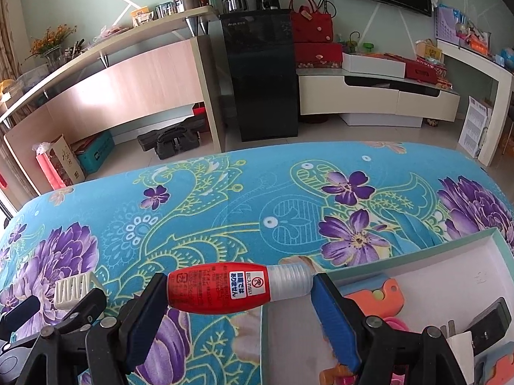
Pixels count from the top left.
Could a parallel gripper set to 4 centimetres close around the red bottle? Yes
